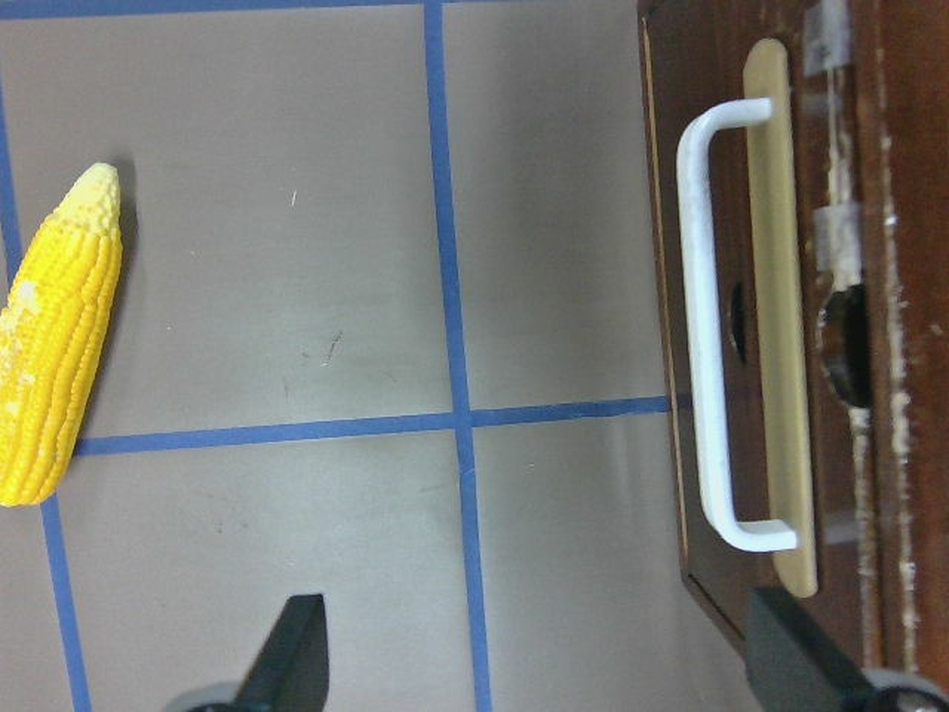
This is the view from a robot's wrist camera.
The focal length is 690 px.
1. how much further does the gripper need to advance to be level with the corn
190 millimetres
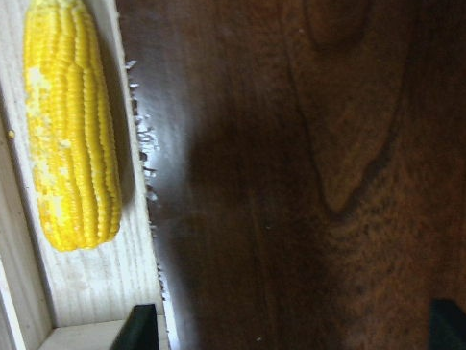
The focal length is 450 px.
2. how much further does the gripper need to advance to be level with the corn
109 millimetres
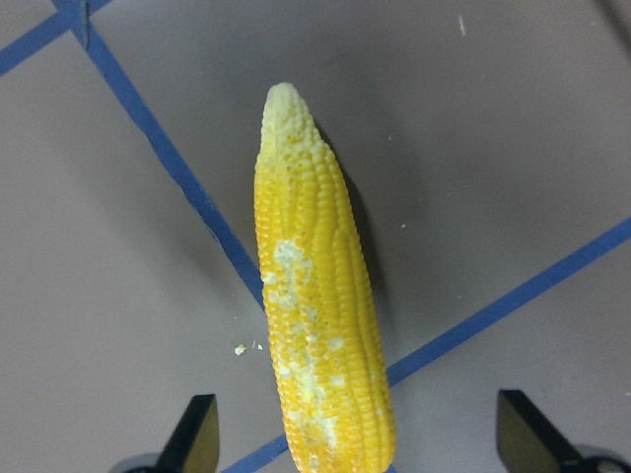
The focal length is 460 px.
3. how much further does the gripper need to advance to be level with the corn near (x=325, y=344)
35 millimetres
